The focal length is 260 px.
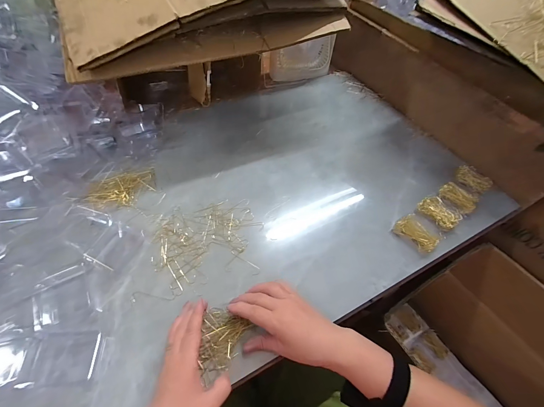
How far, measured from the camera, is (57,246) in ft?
1.385

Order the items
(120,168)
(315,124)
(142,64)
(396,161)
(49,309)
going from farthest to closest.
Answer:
(315,124)
(396,161)
(120,168)
(142,64)
(49,309)

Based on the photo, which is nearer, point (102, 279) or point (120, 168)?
point (102, 279)

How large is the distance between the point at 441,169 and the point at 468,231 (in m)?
0.154

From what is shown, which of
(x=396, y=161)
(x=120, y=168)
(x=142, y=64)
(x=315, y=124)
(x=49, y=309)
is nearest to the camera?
(x=49, y=309)

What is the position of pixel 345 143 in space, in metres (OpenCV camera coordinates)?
(0.178, -0.145, 0.635)

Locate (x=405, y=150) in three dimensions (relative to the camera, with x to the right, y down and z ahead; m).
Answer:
(0.332, -0.131, 0.647)

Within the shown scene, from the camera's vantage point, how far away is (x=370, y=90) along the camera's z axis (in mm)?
798

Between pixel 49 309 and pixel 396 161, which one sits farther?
pixel 396 161

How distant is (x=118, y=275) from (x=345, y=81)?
2.689 feet

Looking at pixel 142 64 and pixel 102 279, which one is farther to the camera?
pixel 142 64

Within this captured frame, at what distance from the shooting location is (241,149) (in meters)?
0.603

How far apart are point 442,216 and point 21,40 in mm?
932

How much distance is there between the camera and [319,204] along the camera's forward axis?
51.8 cm

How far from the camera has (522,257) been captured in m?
0.640

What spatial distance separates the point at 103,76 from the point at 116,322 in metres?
0.387

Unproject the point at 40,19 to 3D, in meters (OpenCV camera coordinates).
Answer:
(-0.539, -0.430, 0.608)

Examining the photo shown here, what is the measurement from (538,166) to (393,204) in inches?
10.99

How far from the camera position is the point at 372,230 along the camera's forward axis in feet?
1.608

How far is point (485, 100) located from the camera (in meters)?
0.550

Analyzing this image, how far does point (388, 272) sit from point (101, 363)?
0.445 metres

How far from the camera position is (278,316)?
1.099ft

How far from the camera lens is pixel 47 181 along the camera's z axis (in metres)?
0.479
